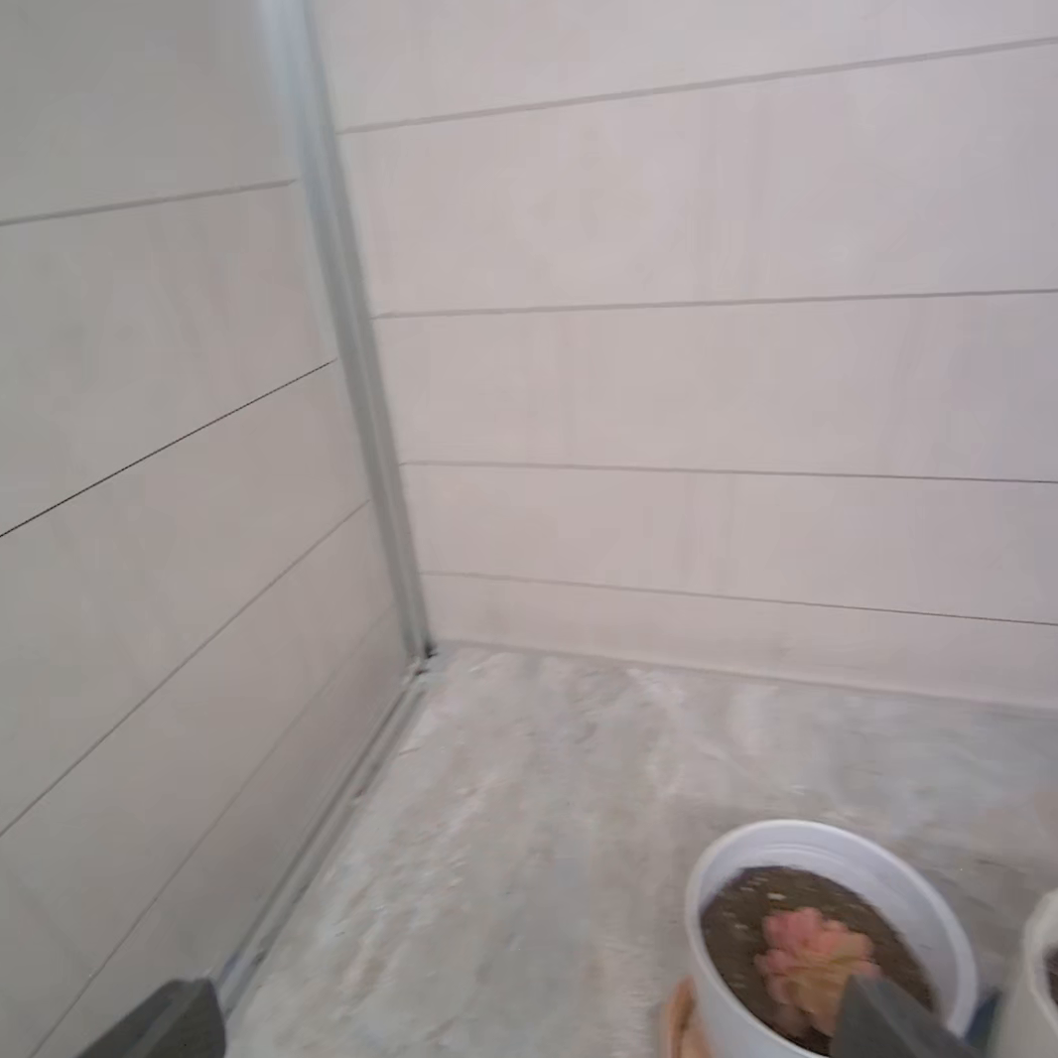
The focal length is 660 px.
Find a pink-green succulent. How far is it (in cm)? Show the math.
Pixel: (812, 955)
Edge pixels: (765, 983), (869, 958)
Apparent span = √((869 − 765)² + (983 − 958)²) = 107 px
Actual span ≈ 5.4 cm
Distance = focal length × actual span / apparent span = 660 × 5.4 / 107 = 33.3 cm
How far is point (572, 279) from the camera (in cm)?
54.7
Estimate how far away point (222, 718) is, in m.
0.52
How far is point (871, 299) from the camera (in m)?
0.50
